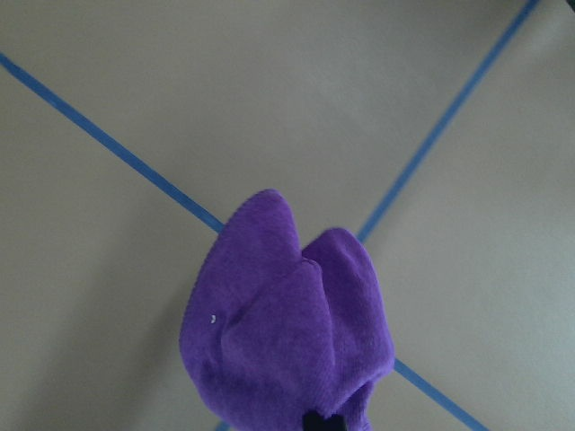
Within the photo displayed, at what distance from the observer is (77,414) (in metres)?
0.35

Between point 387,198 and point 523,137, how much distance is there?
0.512 ft

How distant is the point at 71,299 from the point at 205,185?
5.84 inches

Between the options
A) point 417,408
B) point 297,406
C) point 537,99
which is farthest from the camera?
point 537,99

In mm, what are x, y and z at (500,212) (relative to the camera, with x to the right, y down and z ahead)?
(209, -2, 410)

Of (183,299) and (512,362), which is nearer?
(183,299)

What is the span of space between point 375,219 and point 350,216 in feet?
0.08

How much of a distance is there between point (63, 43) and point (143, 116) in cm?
9.1

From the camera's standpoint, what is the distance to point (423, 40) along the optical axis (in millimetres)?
404

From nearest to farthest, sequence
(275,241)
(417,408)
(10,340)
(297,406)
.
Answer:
1. (297,406)
2. (275,241)
3. (10,340)
4. (417,408)

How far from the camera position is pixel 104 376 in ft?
1.16

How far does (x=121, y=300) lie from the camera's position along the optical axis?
1.172 ft

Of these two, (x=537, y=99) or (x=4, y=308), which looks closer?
(x=4, y=308)

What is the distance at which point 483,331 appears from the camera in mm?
402

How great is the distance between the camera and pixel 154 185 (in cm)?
36.5

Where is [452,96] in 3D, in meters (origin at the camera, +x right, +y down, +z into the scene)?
(0.160, -0.115, 0.407)

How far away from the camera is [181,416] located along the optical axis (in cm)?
36.1

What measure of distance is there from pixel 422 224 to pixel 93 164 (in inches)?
11.94

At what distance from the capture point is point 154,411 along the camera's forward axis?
0.36 metres

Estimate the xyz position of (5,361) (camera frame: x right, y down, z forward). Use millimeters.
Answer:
(-235, 122, 343)

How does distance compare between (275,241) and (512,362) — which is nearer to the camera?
(275,241)

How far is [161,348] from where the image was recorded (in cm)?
36.0

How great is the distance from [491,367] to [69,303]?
393mm
